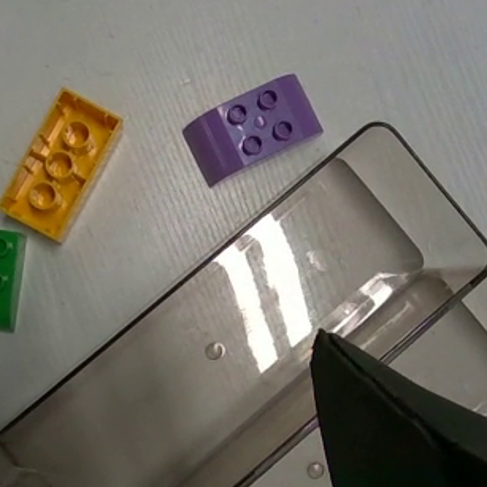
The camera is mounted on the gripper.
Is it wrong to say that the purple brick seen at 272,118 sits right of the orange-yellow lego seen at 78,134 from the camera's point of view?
No
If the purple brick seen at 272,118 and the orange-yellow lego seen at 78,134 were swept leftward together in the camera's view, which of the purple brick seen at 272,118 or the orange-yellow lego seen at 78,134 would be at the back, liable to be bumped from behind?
The purple brick
